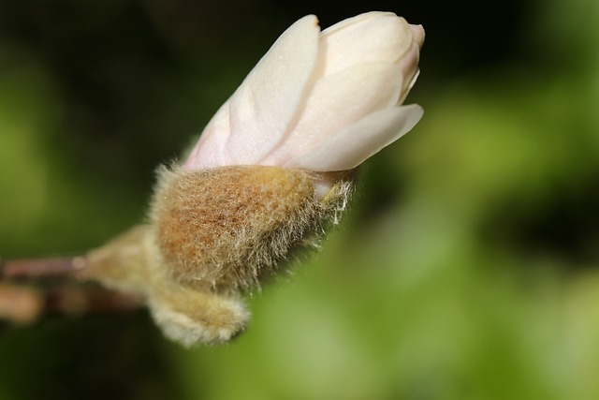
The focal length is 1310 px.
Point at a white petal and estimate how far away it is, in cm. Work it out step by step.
Position in the image: (272, 92)
Edges: (235, 163), (314, 17)
Apparent size = √((314 − 235)² + (163 − 17)²) = 166 px
Actual size ≈ 1.6 cm
Distance from the camera = focal length × actual size / apparent size = 1310 × 1.6 / 166 = 12.6 cm
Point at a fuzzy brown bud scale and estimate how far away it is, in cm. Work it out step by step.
Position in the image: (217, 243)
Edges: (122, 289), (350, 171)
Apparent size = √((350 − 122)² + (289 − 171)²) = 257 px
Actual size ≈ 2.6 cm
Distance from the camera = focal length × actual size / apparent size = 1310 × 2.6 / 257 = 13.3 cm
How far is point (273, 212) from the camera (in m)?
0.125
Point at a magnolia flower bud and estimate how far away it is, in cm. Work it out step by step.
Position in the image: (268, 172)
Edges: (150, 307), (402, 21)
Apparent size = √((402 − 150)² + (307 − 21)²) = 381 px
Actual size ≈ 3.7 cm
Distance from the camera = focal length × actual size / apparent size = 1310 × 3.7 / 381 = 12.7 cm
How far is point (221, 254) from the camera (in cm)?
13.1
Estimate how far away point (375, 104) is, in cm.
11.9
